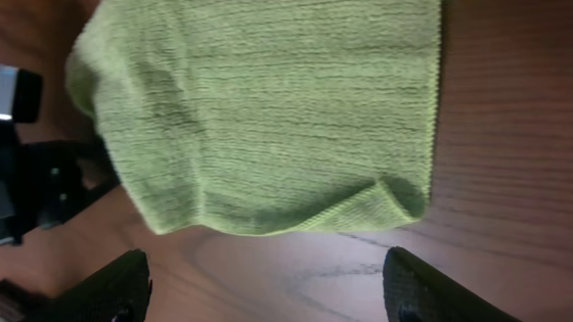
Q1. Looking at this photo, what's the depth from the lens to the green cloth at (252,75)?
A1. approximately 209 millimeters

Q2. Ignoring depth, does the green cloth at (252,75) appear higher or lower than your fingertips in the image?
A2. higher

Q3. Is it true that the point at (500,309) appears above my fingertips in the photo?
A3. no

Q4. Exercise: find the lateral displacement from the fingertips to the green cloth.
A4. left by 7 millimeters

